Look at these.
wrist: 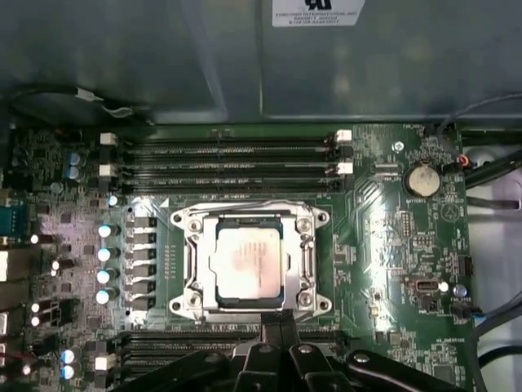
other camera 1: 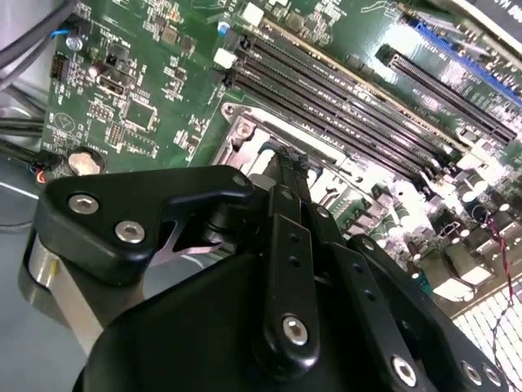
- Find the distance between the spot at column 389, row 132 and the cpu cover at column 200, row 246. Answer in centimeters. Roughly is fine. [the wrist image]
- Roughly 15cm in a straight line.
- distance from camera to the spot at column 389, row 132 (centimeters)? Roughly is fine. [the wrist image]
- It's 22cm away.
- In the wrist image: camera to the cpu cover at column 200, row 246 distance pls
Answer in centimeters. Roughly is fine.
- It's about 20cm away.
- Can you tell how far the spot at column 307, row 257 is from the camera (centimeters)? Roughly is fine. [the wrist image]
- Approximately 20cm.
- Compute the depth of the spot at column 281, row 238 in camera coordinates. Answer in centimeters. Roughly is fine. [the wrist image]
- Looks like 20cm.
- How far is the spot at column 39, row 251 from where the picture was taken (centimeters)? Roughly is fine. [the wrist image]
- Roughly 21cm from the viewpoint.
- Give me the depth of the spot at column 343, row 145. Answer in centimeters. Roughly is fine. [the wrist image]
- Approximately 20cm.
